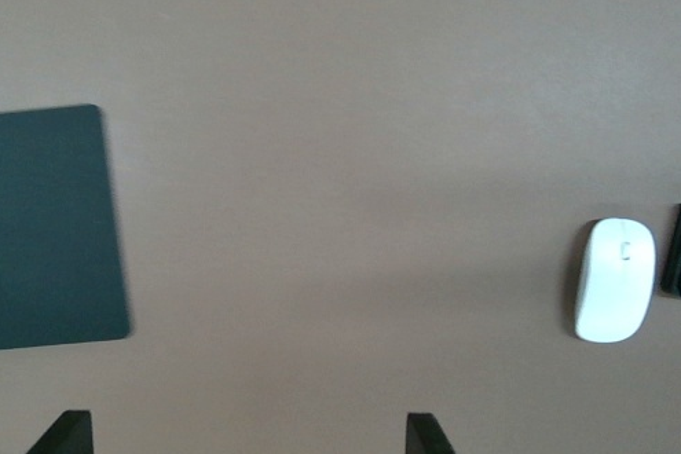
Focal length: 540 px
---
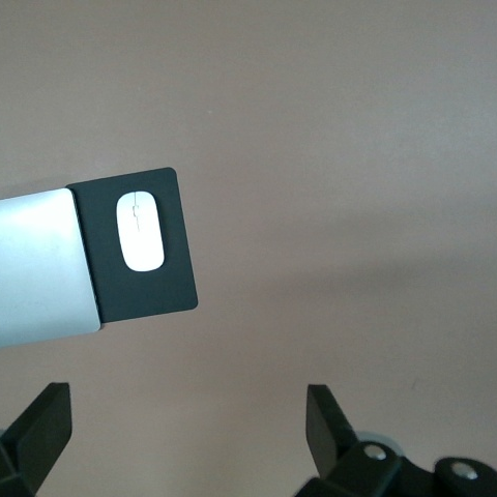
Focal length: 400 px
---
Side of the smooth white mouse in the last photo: left.
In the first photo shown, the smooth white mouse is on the right.
